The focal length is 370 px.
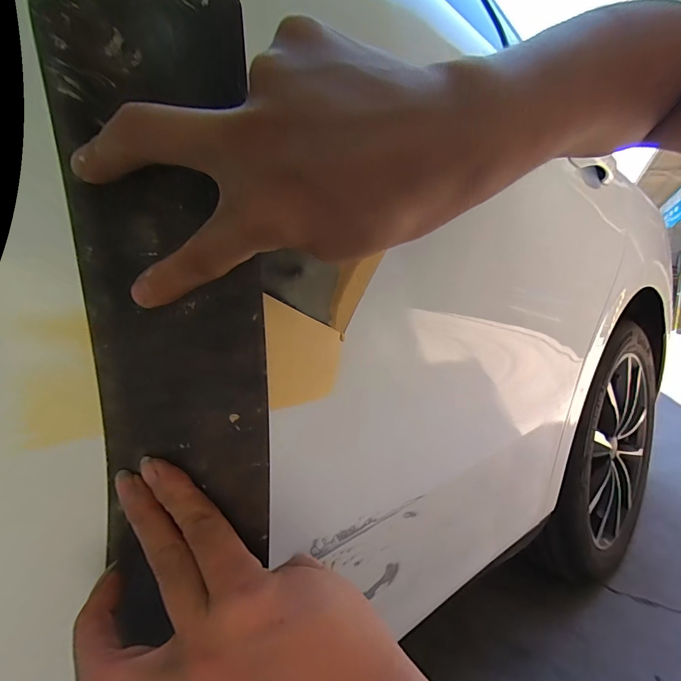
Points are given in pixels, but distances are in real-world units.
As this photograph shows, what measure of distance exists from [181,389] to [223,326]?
0.134 feet

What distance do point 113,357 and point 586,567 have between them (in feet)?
3.26

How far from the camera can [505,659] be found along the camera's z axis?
699mm

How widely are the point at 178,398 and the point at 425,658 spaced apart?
786 mm

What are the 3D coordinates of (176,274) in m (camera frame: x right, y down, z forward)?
(-0.072, -0.029, 0.170)

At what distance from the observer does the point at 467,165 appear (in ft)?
0.51

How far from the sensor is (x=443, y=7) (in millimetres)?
391

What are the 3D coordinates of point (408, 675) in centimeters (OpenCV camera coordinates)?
(3.3, 15.9, 17.2)

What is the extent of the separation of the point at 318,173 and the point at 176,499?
6.64 inches

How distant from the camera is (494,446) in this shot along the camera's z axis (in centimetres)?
46.0

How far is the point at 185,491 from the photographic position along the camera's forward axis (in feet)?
0.64

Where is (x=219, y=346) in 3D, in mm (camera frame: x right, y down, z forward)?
(-61, 3, 194)

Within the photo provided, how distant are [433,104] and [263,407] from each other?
158 millimetres

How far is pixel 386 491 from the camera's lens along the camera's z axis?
34.6cm

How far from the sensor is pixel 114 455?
208 mm

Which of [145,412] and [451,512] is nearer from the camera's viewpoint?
[145,412]

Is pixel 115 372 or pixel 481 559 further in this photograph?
pixel 481 559

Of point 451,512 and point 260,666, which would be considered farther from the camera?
point 451,512

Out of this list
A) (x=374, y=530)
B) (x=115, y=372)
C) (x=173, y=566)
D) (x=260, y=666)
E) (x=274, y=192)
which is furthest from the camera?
(x=374, y=530)

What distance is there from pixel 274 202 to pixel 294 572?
0.555 ft

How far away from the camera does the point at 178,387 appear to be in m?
0.20

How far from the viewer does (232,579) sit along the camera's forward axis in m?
0.16

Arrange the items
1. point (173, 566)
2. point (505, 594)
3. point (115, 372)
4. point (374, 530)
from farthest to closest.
point (505, 594) > point (374, 530) > point (115, 372) > point (173, 566)
